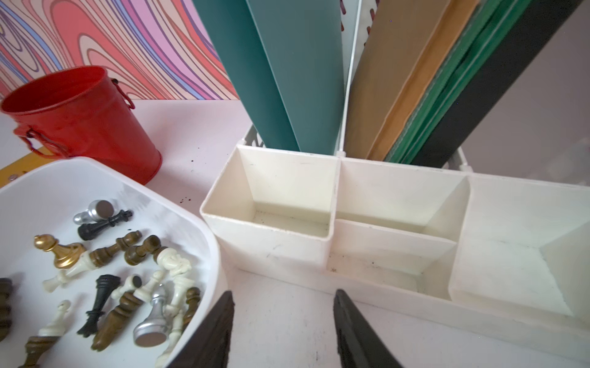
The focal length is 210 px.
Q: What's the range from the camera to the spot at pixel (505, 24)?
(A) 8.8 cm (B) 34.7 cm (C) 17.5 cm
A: A
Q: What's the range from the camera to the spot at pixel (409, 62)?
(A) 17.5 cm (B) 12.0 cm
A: B
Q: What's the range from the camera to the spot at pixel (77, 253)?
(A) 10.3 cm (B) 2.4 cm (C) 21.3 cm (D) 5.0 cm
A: C
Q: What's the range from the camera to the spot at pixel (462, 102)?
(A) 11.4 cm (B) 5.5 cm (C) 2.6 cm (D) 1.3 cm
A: A
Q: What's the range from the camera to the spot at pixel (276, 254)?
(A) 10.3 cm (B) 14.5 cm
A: B
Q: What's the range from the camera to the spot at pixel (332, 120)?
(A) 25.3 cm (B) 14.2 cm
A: A
